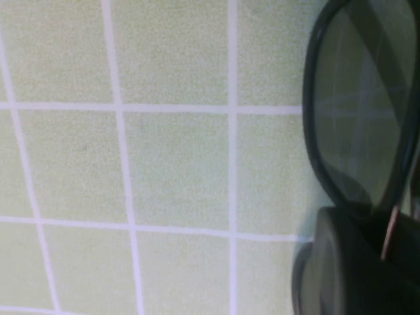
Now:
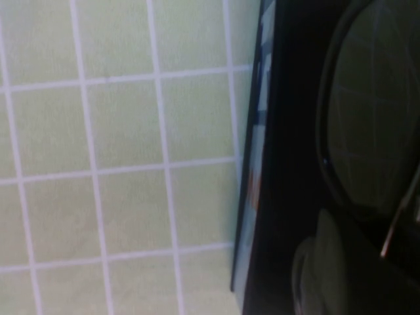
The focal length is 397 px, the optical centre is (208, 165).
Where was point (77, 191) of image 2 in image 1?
out of view
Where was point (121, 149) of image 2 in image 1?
out of view
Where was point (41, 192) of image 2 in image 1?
out of view
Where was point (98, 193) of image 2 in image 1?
out of view
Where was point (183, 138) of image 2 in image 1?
out of view
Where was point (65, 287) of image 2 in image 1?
out of view
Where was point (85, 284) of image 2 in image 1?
out of view
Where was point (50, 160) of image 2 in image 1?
out of view
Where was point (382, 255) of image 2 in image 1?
on the gripper
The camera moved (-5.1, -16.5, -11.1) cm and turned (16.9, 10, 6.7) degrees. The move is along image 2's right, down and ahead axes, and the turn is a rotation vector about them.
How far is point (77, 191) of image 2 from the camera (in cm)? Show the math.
Same point in image 1: out of view, so can't triangulate
Estimated depth ≈ 21.4 cm
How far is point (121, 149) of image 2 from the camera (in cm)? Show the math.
Same point in image 1: out of view, so can't triangulate
Estimated depth ≈ 21.3 cm
